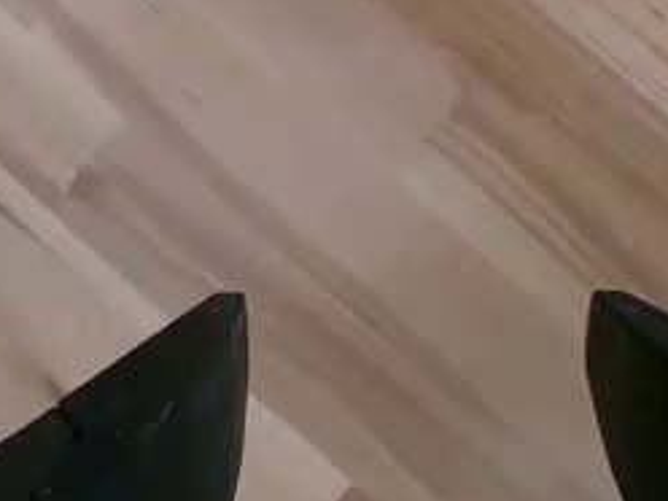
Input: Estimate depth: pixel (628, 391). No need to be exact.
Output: Maybe 4 inches.
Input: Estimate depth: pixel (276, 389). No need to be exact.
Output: Maybe 12 inches.
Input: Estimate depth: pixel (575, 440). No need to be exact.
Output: Maybe 12 inches.
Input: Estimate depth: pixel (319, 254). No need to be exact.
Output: Maybe 12 inches.
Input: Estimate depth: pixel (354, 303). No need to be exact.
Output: Maybe 12 inches.
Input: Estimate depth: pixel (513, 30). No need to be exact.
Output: Maybe 12 inches.
